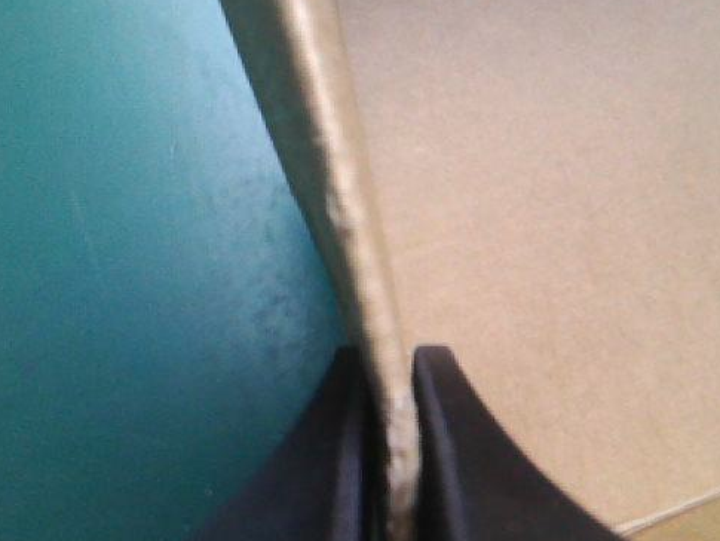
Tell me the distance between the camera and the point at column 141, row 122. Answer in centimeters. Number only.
28.9
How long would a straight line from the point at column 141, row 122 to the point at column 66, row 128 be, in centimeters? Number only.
2.8
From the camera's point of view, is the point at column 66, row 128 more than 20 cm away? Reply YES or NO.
YES
